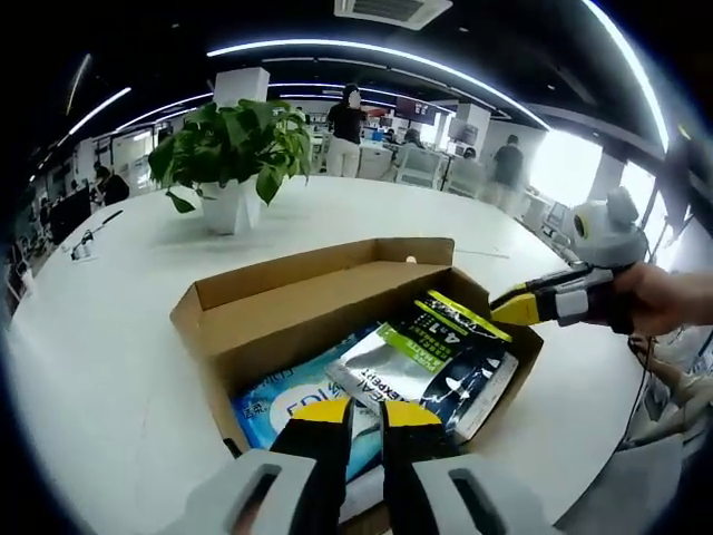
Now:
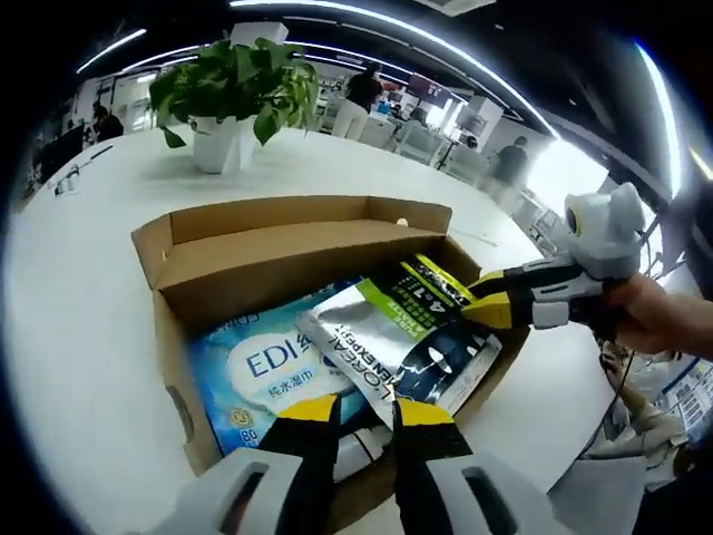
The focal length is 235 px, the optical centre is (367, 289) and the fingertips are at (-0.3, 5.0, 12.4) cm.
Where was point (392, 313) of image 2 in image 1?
[411, 352]
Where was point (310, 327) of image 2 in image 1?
[339, 374]
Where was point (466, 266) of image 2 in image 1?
[475, 294]
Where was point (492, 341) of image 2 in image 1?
[508, 359]
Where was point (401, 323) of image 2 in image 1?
[420, 360]
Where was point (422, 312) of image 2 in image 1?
[438, 346]
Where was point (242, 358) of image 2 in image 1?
[283, 408]
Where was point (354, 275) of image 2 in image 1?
[373, 322]
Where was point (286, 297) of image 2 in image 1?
[314, 351]
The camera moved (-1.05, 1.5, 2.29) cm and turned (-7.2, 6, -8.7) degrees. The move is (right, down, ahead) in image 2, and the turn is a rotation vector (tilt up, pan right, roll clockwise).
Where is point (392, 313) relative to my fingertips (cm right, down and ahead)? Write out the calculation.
Same point in image 1: (411, 352)
Lens distortion: small
With the camera's turn undone = (411, 352) rotated by (7.2, -6, 8.7) degrees = (378, 325)
Shift in x = 378 - 392 = -14 px
Pixels from centre = 378 - 367 = 11 px
Depth = (focal length · move right - pixels from centre · move ahead) / shift = (235 · (-1.05) - 11 · 2.29) / (-14) = (-246.75 - 25.19) / (-14) = -271.94 / (-14) = 19.4 cm
Right of the camera = (x - centre x) · depth / focal length = (392 - 367) · 19.4 / 235 = 2.1 cm
Down from the camera = (y - centre y) · depth / focal length = (313 - 289) · 19.4 / 235 = 2.0 cm
From the fingertips = (right, down, depth) - fingertips = (2.1, 2.0, 19.4) - (-0.3, 5.0, 12.4) = (2.4, -3.0, 7.0) cm
Would closing now pinch that exact spot? no
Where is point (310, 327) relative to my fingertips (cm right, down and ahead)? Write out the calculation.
Same point in image 1: (339, 374)
Lens distortion: small
With the camera's turn undone = (339, 374) rotated by (7.2, -6, 8.7) degrees = (305, 336)
Shift in y = 336 - 327 = 9 px, too small to triangulate
Estimated depth ≈ 17.7 cm
Right of the camera = (x - centre x) · depth / focal length = (310 - 367) · 17.7 / 235 = -4.3 cm
Down from the camera = (y - centre y) · depth / focal length = (327 - 289) · 17.7 / 235 = 2.9 cm
From the fingertips = (right, down, depth) - fingertips = (-4.3, 2.9, 17.7) - (-0.3, 5.0, 12.4) = (-4.0, -2.1, 5.3) cm
Would closing now pinch that exact spot? no
